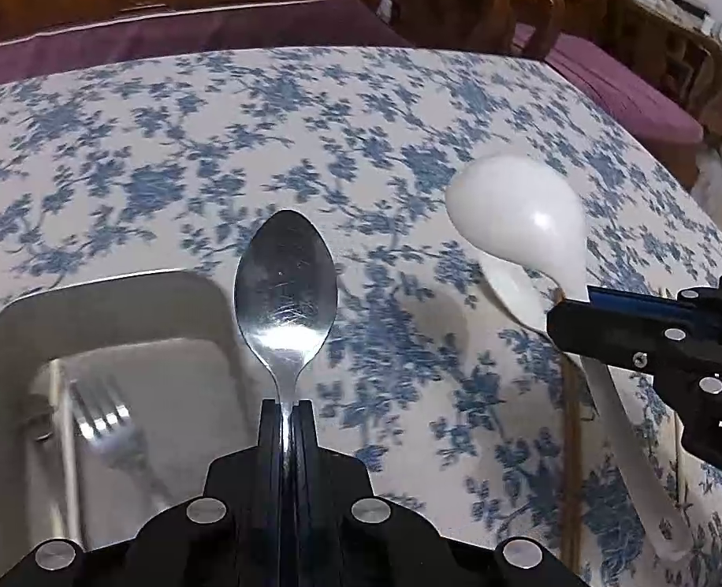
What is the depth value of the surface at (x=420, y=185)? 39.0 centimetres
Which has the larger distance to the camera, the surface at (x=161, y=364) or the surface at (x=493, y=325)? The surface at (x=493, y=325)
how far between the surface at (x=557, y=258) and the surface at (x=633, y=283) 25.4 centimetres
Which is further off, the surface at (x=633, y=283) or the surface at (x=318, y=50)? The surface at (x=318, y=50)
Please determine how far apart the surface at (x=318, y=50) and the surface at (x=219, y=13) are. 53.8 centimetres
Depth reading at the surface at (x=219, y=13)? 91.0 centimetres
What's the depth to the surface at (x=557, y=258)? 16.3 centimetres
